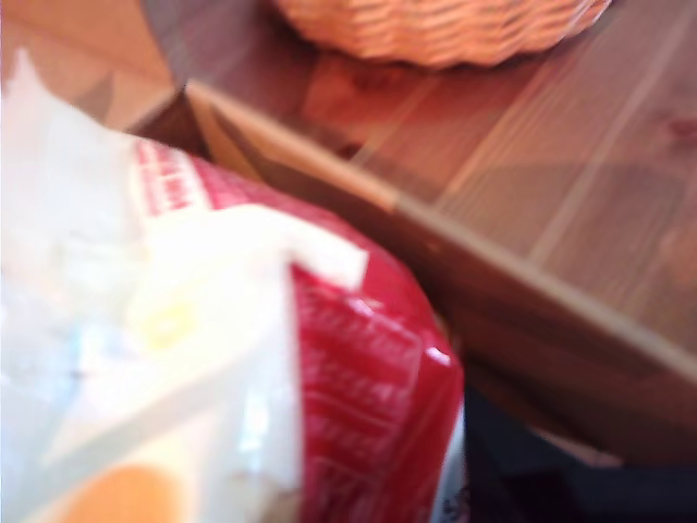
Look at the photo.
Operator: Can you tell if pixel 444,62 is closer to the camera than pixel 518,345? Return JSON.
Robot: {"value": false}
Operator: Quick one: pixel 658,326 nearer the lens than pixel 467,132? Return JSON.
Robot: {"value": true}
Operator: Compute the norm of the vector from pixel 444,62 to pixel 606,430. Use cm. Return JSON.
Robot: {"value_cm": 17.3}
